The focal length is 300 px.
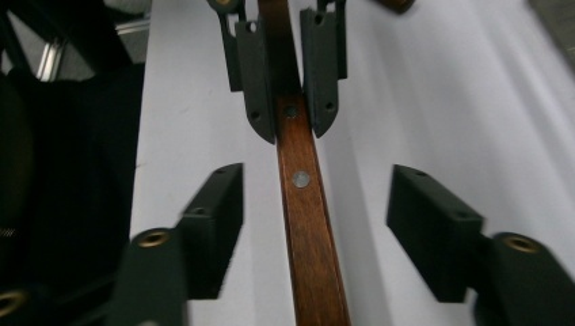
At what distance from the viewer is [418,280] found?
0.450ft

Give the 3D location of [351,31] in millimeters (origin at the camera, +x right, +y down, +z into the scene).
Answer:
(44, -89, 201)

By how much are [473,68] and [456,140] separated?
0.169 feet

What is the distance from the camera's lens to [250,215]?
161 millimetres

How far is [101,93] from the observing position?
0.288 meters

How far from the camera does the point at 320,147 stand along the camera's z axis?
0.560 ft

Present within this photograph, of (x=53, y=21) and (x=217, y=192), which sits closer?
(x=217, y=192)

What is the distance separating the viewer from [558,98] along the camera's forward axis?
16.2 cm

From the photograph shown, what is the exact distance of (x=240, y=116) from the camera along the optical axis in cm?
18.6

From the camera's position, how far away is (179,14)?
0.232m

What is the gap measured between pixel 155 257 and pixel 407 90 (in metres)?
0.166

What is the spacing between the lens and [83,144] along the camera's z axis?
26.0 cm

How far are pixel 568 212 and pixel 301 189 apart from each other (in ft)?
0.449

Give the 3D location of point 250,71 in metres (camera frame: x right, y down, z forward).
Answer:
(-0.012, -0.030, 0.095)

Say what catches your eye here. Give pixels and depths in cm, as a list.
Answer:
- handle (308,238): 9.1 cm

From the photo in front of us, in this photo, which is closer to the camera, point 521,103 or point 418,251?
point 418,251

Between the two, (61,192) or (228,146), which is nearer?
(228,146)

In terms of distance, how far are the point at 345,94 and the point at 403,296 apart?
0.115 meters
